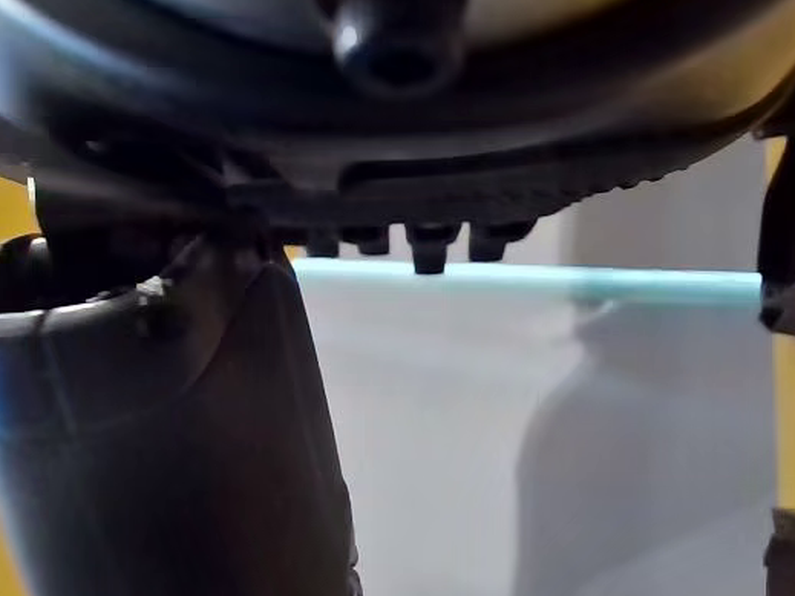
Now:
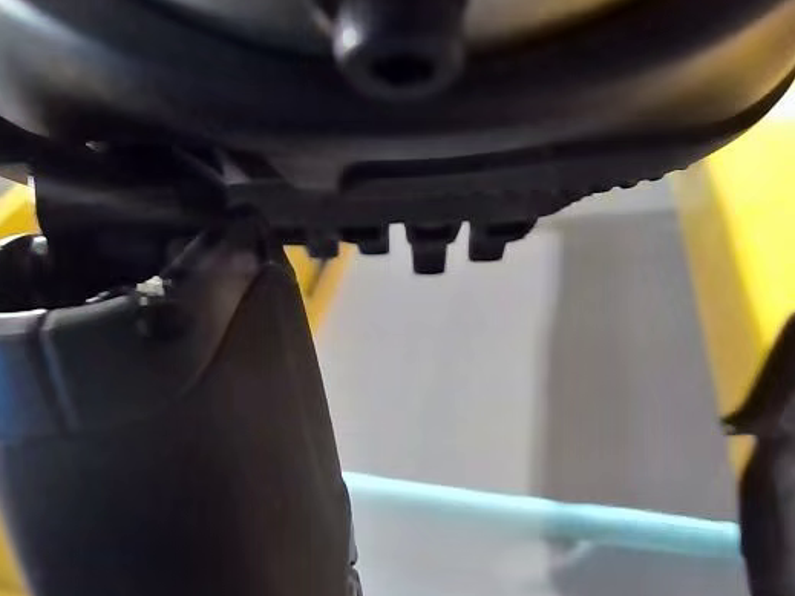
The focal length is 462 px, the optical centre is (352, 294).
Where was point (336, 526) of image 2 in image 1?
on the gripper
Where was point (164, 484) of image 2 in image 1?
on the gripper
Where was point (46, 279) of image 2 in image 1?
on the gripper
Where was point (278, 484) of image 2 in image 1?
on the gripper
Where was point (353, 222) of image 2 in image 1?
on the gripper
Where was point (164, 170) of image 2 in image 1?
on the gripper
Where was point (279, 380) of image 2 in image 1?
on the gripper
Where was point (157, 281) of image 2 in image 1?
on the gripper
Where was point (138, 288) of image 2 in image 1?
on the gripper
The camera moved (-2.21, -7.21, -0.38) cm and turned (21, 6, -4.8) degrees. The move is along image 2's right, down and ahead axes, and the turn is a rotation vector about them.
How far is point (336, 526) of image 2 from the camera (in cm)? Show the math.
Match in image 1: it moves with the camera, so can't triangulate
Estimated depth ≈ 8.4 cm
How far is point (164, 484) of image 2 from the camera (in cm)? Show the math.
Match in image 1: it moves with the camera, so can't triangulate
Estimated depth ≈ 5.4 cm
